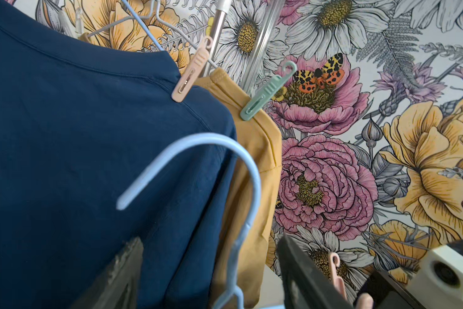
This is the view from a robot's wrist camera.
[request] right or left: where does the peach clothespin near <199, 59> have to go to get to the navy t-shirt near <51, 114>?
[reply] left
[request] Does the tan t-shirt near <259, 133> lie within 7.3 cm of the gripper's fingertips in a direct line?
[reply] no
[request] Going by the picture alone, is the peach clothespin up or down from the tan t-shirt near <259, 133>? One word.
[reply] up
